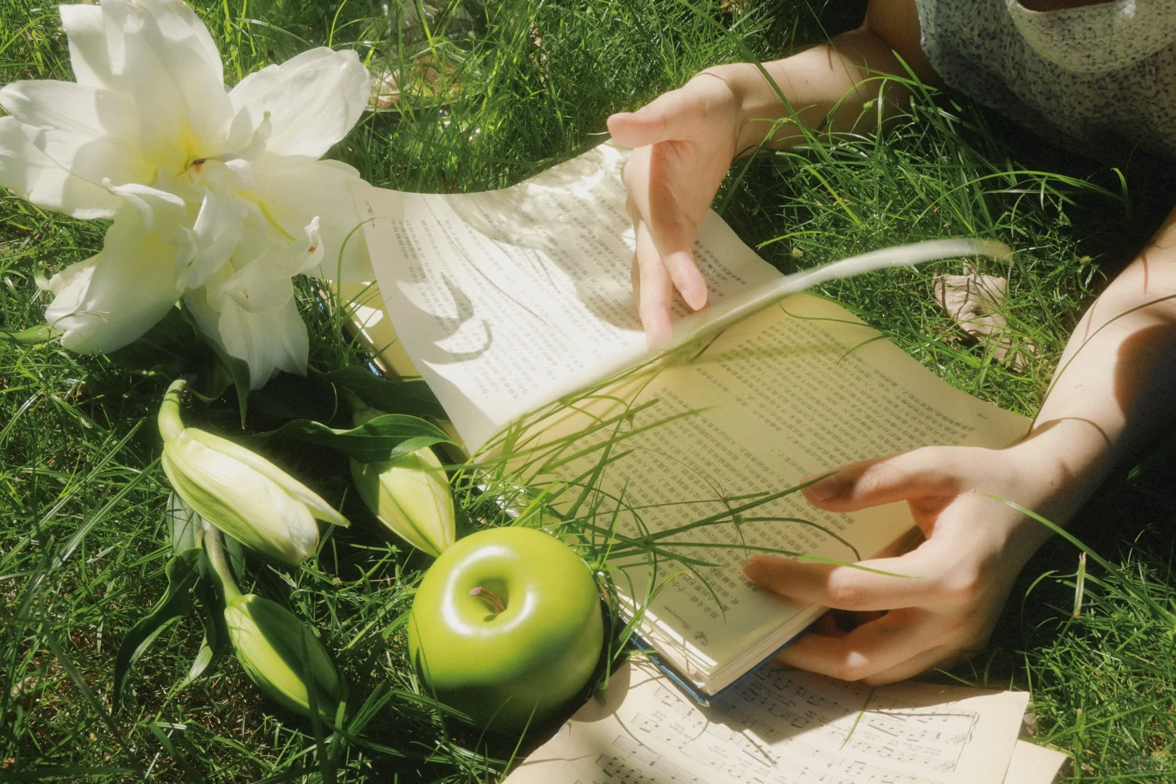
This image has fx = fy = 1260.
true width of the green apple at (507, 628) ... 70 mm
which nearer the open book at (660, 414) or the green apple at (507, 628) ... the green apple
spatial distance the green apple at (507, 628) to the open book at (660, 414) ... 132 mm
